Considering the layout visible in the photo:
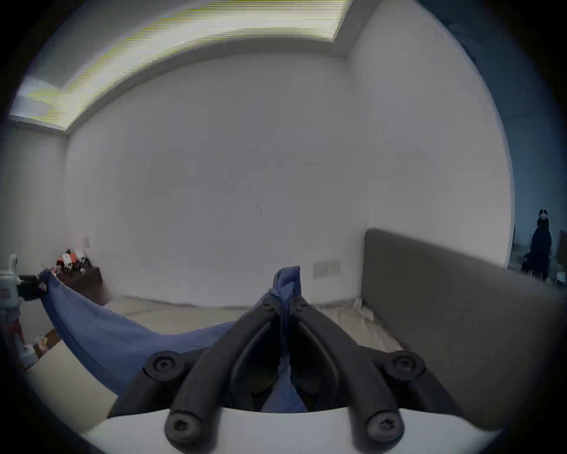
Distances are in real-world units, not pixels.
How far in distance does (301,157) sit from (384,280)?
31.47 inches

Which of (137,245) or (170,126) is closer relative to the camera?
(170,126)

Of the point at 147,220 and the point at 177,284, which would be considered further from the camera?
the point at 177,284

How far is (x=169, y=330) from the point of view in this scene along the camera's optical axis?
68.6 centimetres

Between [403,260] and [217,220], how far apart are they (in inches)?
37.86

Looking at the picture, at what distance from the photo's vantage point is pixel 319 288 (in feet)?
3.327

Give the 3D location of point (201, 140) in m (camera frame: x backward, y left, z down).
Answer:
(-0.831, 0.480, -0.514)

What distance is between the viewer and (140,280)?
93.5 centimetres

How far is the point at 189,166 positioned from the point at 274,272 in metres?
0.811

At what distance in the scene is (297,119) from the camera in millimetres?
849

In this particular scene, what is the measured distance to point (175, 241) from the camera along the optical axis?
910 mm

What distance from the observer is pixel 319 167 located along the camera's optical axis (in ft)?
2.951

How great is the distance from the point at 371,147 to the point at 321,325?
3.567 ft

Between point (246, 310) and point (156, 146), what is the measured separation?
1.213 metres

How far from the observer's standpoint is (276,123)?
0.847 metres

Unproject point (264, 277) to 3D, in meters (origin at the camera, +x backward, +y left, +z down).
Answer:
(-0.980, 0.112, 0.300)

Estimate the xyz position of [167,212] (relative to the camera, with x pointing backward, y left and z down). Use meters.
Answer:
(-0.879, 0.712, -0.092)

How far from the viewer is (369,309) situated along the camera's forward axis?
32.81 inches

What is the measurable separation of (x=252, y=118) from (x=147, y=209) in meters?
0.875

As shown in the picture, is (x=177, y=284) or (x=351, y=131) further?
(x=177, y=284)

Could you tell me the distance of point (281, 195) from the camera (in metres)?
0.913
